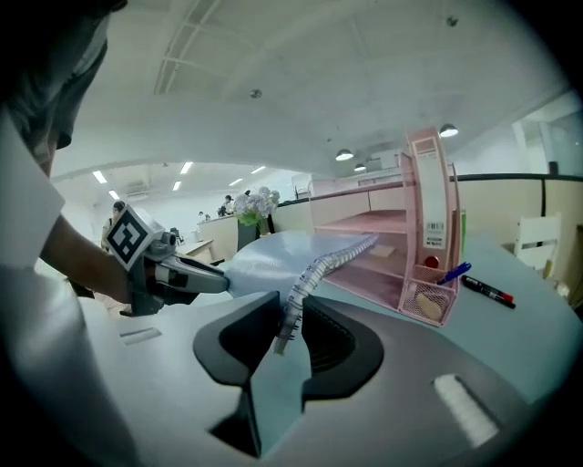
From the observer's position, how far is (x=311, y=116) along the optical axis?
3056mm

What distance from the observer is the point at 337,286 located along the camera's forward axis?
346 mm

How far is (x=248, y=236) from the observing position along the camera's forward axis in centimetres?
97.0

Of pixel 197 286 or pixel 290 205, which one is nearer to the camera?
pixel 197 286

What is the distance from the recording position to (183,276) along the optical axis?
15.1 cm

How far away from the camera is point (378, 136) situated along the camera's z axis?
4206mm

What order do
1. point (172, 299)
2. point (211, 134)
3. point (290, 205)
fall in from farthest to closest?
1. point (211, 134)
2. point (290, 205)
3. point (172, 299)

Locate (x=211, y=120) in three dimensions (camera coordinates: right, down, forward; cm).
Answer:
(-152.7, -202.2, 198.0)

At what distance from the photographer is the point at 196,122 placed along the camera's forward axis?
1.807 metres

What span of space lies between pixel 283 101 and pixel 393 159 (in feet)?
16.742

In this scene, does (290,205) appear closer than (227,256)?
Yes

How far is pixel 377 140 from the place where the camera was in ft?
14.747

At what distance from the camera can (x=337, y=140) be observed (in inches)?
167.69

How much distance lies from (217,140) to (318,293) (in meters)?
3.075

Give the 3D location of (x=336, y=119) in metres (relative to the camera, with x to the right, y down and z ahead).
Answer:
(1.278, -3.171, 3.287)

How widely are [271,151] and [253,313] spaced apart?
3.776 meters

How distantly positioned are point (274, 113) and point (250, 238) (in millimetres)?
3282
